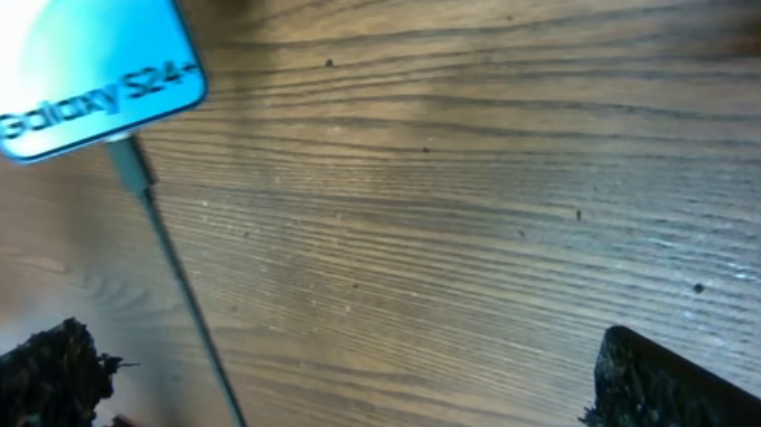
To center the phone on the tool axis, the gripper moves 9.6 cm to the left and 5.2 cm up.
